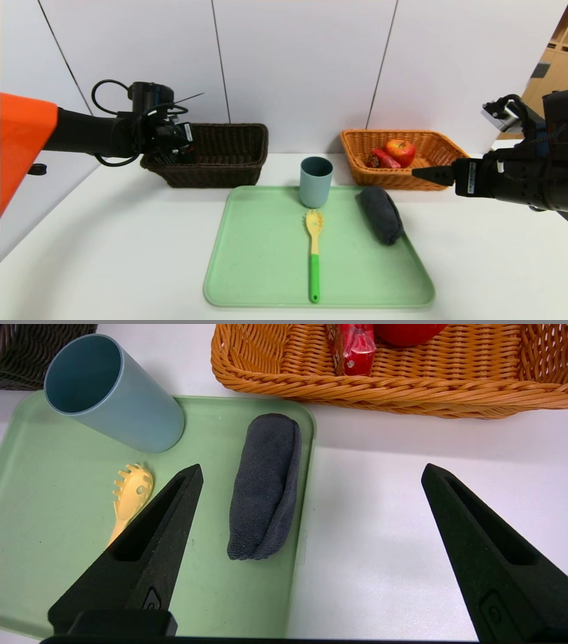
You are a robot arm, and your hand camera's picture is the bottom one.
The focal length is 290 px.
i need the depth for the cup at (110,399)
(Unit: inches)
8.4 in

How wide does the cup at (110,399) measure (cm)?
6.6 cm

